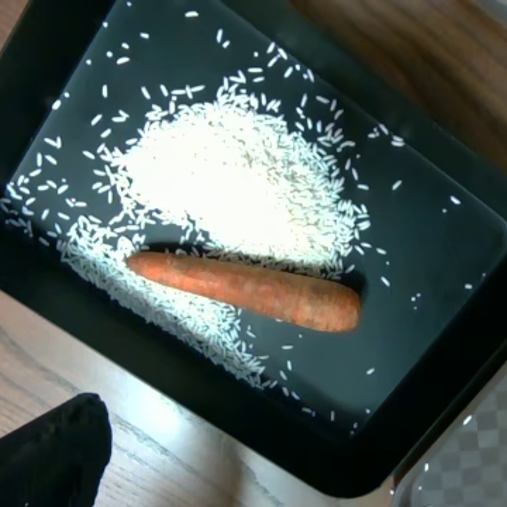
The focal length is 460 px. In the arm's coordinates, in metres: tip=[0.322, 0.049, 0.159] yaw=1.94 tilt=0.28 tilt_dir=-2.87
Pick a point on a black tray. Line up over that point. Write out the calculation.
Black tray: at (435, 342)
Going straight down, the gripper lands at: (302, 261)
Offset right in the picture ~ 0.078 m
Offset up in the picture ~ -0.048 m
Picture right, in the arm's axes = (cos(yaw), sin(yaw)) = (cos(1.94), sin(1.94)) = (-0.361, 0.933)
Picture up, in the arm's axes = (-sin(yaw), cos(yaw)) = (-0.933, -0.361)
Move = offset right * picture right + offset up * picture up = 0.078 * (-0.361, 0.933) + (-0.048) * (-0.933, -0.361) = (0.017, 0.090) m
Target = tip + move = (0.322, 0.049) + (0.017, 0.090) = (0.339, 0.139) m
Length of the move = sqrt(0.017**2 + 0.090**2) = 0.092 m
Lined up to begin with (within 0.02 m)? 0.092 >= 0.02, so no
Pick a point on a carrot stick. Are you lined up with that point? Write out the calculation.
Carrot stick: at (313, 303)
Going straight down, the gripper lands at: (302, 261)
Offset right in the picture ~ 0.006 m
Offset up in the picture ~ -0.018 m
Picture right, in the arm's axes = (cos(yaw), sin(yaw)) = (cos(1.94), sin(1.94)) = (-0.361, 0.933)
Picture up, in the arm's axes = (-sin(yaw), cos(yaw)) = (-0.933, -0.361)
Move = offset right * picture right + offset up * picture up = 0.006 * (-0.361, 0.933) + (-0.018) * (-0.933, -0.361) = (0.015, 0.012) m
Target = tip + move = (0.322, 0.049) + (0.015, 0.012) = (0.337, 0.061) m
Length of the move = sqrt(0.015**2 + 0.012**2) = 0.019 m
Lined up (within 0.02 m)? 0.019 < 0.02, so yes
